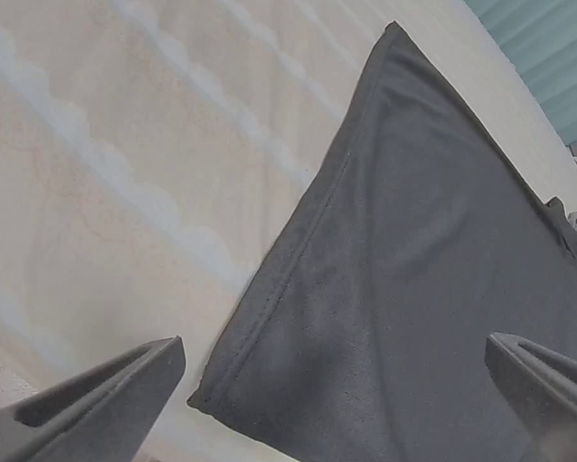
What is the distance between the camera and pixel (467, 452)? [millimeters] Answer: About 191 mm
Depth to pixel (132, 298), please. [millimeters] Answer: About 132 mm
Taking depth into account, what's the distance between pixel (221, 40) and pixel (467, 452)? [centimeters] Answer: About 33.2 cm
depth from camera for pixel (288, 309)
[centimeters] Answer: About 16.5 cm
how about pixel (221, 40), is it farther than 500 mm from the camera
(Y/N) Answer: N
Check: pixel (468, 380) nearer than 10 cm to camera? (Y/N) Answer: N
